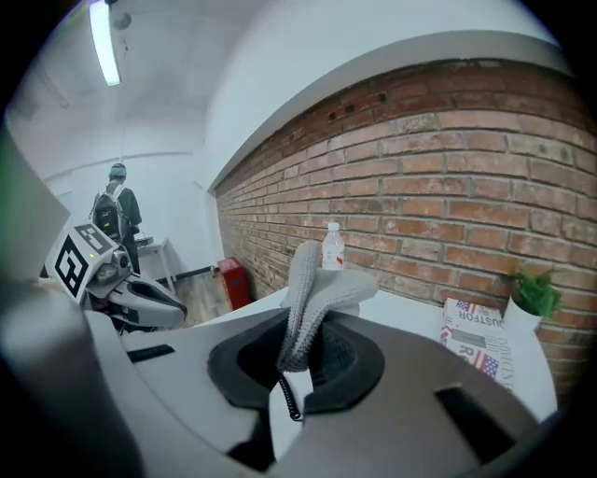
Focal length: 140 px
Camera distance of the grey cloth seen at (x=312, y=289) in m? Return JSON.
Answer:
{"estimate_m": 0.101}
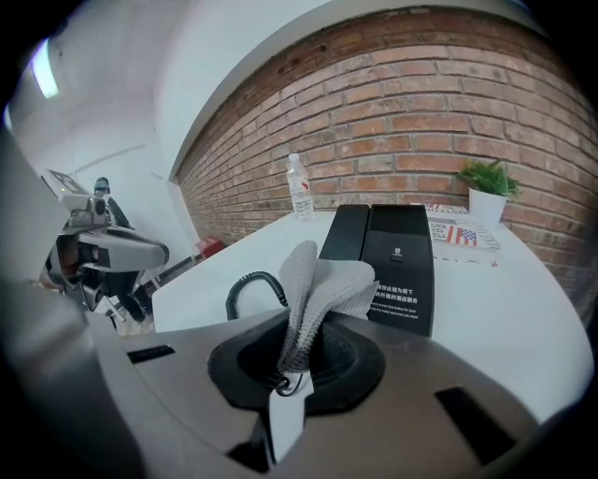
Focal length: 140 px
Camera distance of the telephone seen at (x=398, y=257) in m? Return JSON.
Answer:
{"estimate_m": 0.124}
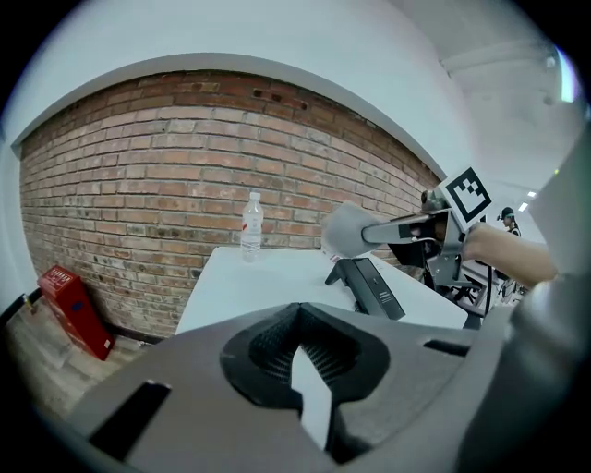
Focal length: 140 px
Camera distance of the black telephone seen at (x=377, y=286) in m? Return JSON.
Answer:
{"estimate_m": 0.312}
